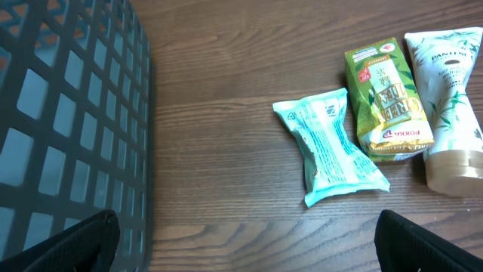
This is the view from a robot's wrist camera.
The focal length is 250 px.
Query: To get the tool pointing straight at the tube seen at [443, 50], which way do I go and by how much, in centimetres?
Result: Just 22.6 centimetres right and 3.9 centimetres up.
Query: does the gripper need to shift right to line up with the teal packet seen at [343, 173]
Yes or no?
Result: Yes.
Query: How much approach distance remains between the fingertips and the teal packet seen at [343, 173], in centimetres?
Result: 12.8 centimetres more.
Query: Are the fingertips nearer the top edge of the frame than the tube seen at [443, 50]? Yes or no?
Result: No.
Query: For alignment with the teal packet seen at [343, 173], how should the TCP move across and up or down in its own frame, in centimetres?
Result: Move the gripper 9.9 centimetres right and 6.5 centimetres down.
